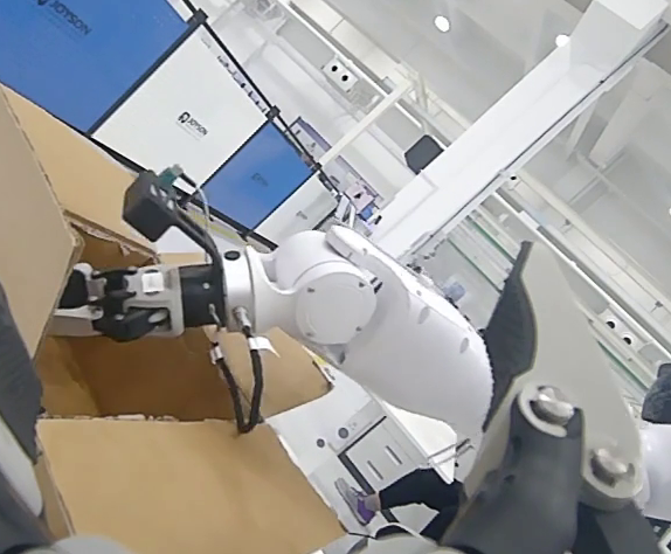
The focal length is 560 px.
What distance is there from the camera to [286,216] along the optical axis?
6.57 meters

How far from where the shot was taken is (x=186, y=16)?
311.7cm

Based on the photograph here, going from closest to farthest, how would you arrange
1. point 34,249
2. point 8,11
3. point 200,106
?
point 34,249 < point 8,11 < point 200,106

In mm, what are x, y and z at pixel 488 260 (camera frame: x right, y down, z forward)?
(2504, -295, 9773)

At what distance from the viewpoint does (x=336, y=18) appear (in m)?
9.73

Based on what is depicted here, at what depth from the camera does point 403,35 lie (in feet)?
32.11

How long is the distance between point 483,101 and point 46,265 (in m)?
10.13

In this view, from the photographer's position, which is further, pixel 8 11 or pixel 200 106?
pixel 200 106

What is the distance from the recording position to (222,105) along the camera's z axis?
13.259 feet

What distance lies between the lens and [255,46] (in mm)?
9097

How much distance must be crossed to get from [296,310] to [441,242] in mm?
8720

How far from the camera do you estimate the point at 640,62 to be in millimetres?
8300

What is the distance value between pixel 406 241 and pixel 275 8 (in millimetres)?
4631

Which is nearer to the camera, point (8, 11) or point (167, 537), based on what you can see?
point (167, 537)

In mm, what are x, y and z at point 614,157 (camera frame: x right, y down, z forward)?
(4559, -1983, 9742)

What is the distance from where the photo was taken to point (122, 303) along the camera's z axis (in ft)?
1.49

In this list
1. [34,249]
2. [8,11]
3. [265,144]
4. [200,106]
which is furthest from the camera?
[265,144]

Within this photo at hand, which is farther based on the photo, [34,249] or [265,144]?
[265,144]

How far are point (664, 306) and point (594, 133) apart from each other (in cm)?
297.1

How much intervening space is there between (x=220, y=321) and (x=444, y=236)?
8.75m

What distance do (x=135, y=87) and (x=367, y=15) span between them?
7.66m

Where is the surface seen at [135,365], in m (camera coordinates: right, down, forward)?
(-0.230, 0.104, 0.633)

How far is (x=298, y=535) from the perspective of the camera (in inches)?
17.49
